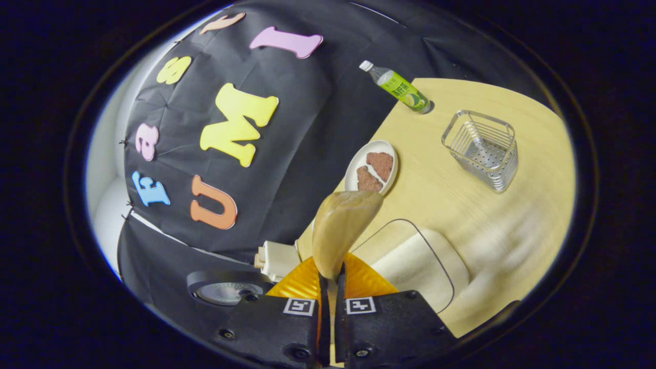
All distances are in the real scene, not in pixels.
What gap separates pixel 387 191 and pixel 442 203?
0.158 m

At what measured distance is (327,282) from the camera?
0.098 meters

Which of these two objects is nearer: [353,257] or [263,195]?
[353,257]

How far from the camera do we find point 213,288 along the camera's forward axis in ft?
0.742

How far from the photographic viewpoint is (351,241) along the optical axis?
9.4cm

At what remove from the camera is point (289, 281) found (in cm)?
9.1

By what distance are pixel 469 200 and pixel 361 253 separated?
292 mm

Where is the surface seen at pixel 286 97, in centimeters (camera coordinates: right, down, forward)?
(-17.2, -41.1, 54.8)

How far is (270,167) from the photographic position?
2.291 feet

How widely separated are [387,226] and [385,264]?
4.20 inches

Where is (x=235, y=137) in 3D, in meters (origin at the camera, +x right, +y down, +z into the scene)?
(-0.415, -0.255, 0.610)

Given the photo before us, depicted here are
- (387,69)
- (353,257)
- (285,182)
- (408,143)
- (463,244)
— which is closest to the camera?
(353,257)

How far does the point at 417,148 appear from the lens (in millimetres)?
347

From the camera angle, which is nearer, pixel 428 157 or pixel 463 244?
pixel 463 244

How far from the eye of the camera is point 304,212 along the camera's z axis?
0.834 metres

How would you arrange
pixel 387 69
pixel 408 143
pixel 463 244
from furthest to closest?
1. pixel 408 143
2. pixel 387 69
3. pixel 463 244

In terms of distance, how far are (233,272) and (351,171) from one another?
0.487 metres

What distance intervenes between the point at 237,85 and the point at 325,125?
1.487 ft

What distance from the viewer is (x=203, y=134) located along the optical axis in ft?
1.846

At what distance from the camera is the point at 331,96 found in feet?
1.852

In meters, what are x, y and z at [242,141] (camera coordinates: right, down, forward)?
(-0.384, -0.230, 0.626)

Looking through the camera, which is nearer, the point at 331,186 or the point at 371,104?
the point at 371,104

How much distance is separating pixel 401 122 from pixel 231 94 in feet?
2.234
